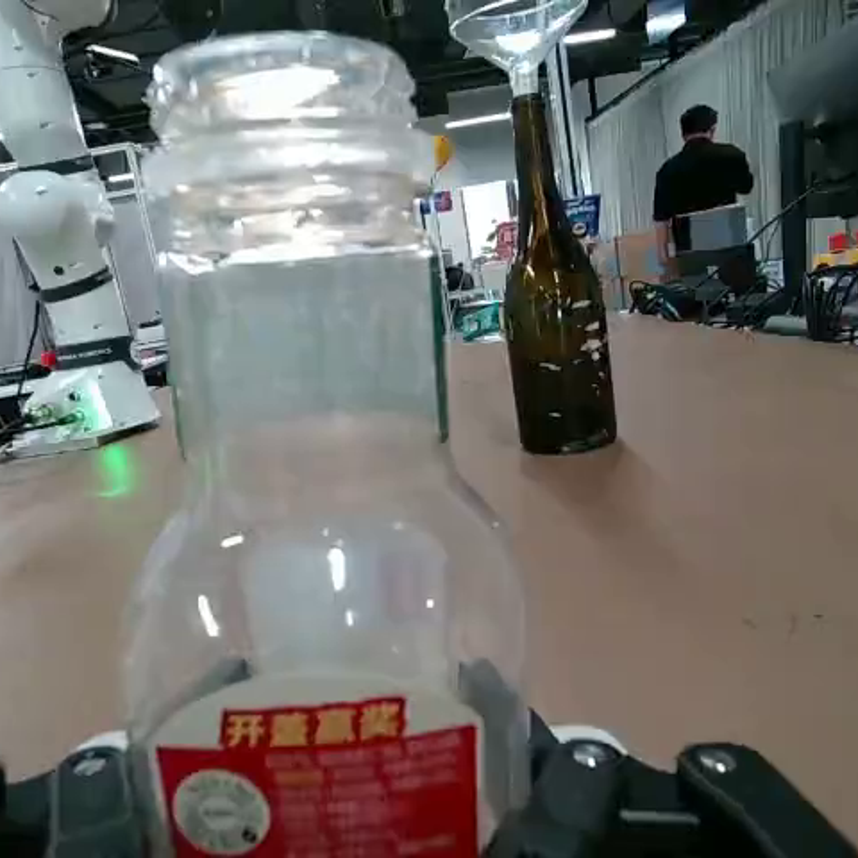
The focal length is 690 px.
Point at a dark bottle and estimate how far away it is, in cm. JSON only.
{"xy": [555, 308], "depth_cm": 57.2}
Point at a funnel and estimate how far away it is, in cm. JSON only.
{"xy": [512, 34], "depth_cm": 53.8}
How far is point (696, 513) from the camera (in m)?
0.426
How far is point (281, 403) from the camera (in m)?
0.107
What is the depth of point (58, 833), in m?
0.096
